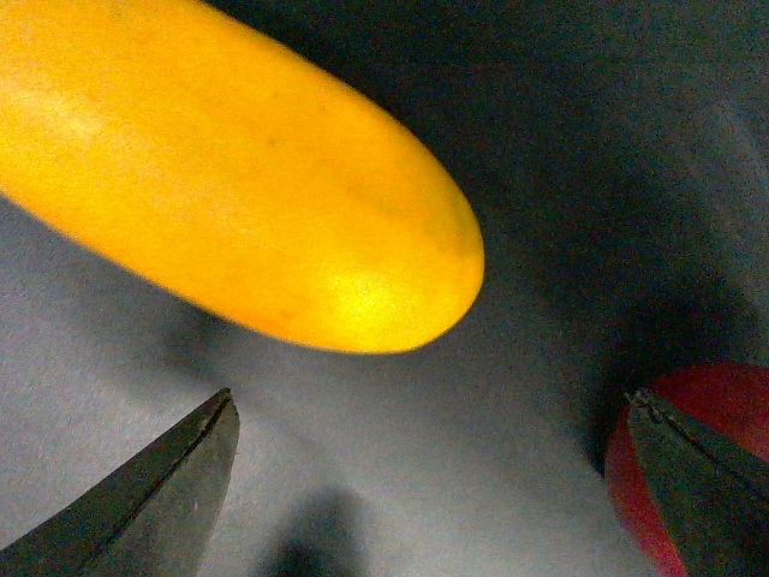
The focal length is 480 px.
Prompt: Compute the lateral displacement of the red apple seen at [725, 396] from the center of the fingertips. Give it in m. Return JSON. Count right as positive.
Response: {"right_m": 0.091}

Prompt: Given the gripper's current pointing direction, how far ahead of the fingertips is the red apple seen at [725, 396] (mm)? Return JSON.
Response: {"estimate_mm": 30}

